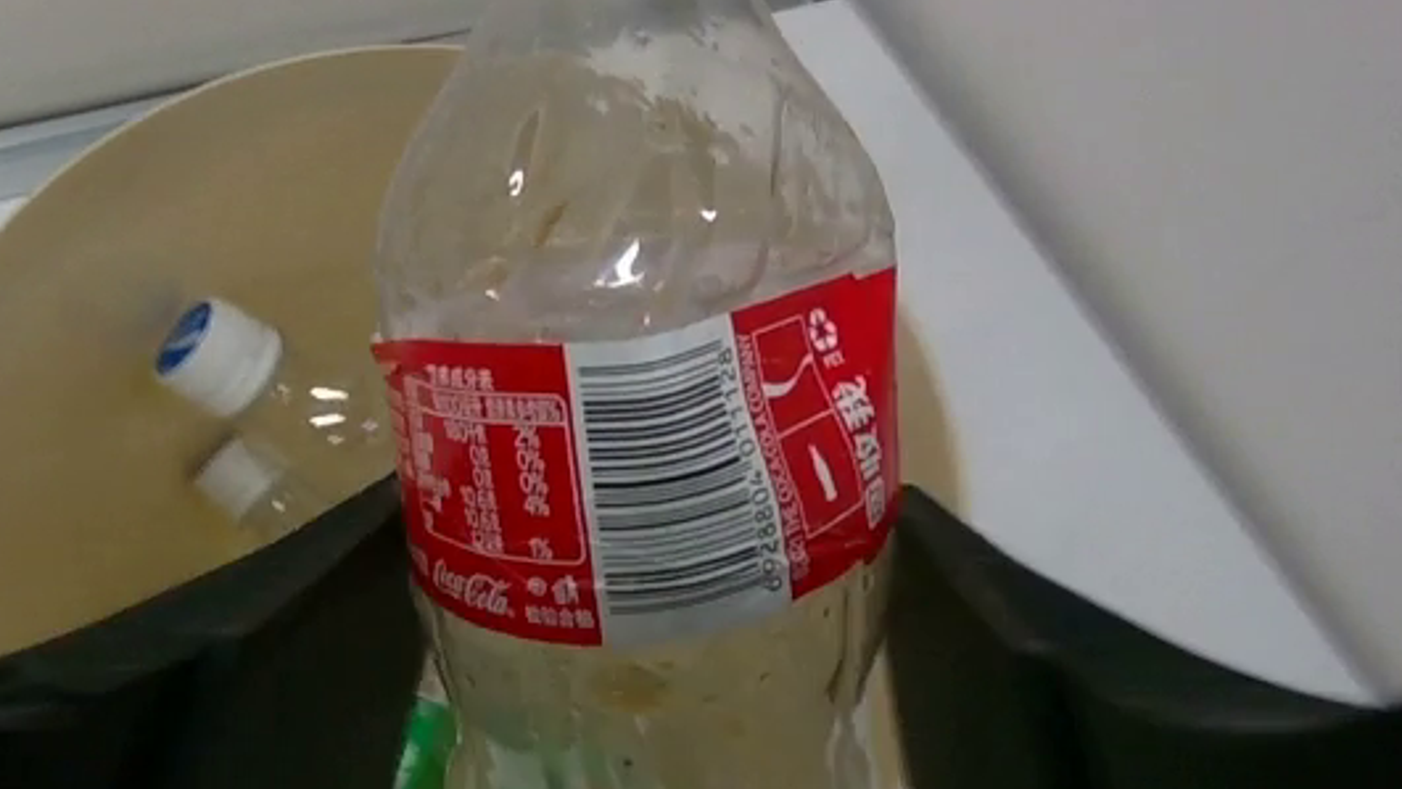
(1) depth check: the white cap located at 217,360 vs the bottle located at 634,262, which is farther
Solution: the white cap
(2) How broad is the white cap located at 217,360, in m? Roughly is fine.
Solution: 0.03 m
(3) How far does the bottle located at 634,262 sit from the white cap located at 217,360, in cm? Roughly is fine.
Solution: 22 cm
